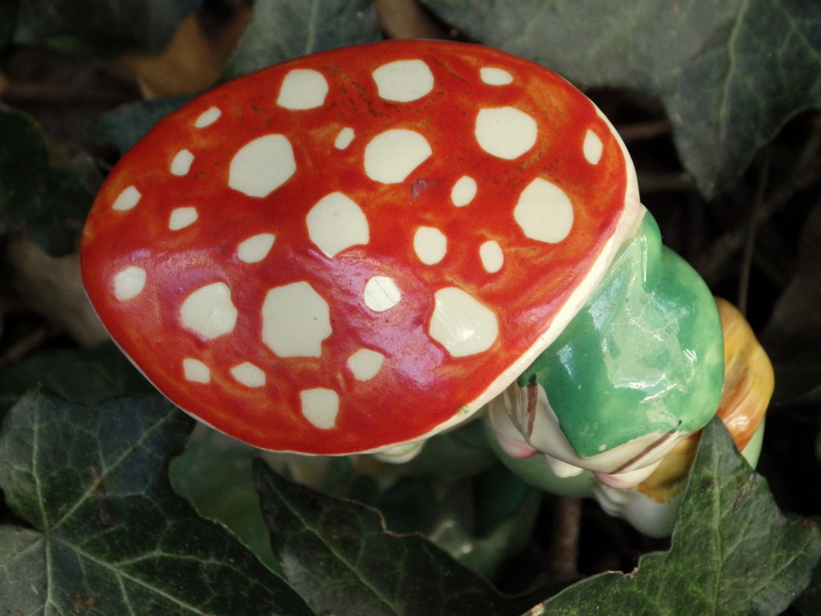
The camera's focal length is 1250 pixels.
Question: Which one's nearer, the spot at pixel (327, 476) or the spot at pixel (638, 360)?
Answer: the spot at pixel (638, 360)

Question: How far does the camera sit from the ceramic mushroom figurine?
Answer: 180 mm

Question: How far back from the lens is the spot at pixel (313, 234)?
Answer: 181 mm

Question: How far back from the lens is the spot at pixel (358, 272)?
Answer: 180 mm

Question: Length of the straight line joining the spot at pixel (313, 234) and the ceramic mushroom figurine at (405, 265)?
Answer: 14 mm

